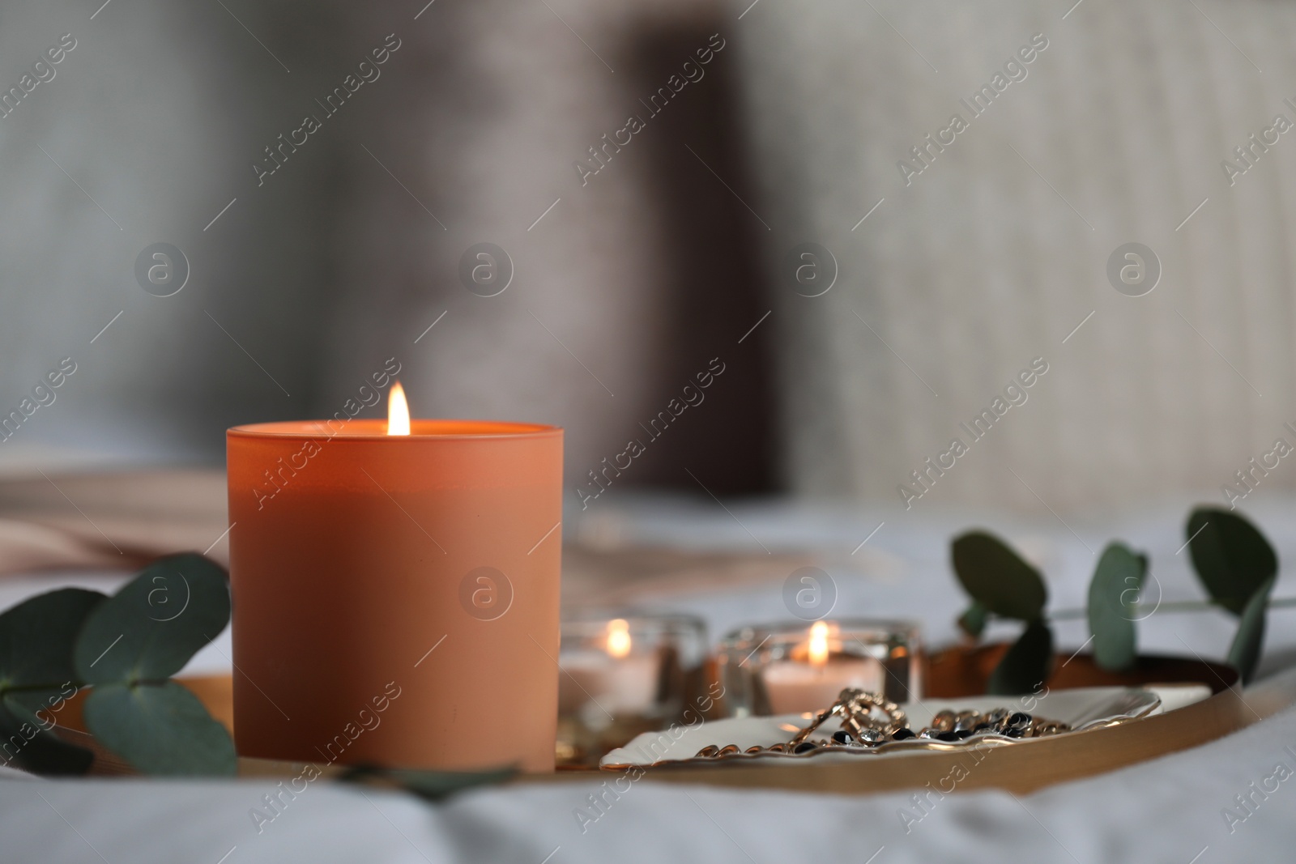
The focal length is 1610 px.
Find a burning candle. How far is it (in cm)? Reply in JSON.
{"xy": [394, 591], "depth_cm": 36.5}
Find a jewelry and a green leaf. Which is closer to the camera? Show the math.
Jewelry: at (898, 727), depth ≈ 40.5 cm
Green leaf: at (428, 779), depth ≈ 31.8 cm
Compare the depths: 31.8 < 40.5
Closer to the camera: green leaf
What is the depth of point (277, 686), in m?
0.370
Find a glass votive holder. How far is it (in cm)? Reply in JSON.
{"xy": [820, 665], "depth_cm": 50.1}
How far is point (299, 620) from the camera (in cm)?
36.8
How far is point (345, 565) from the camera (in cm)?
36.5
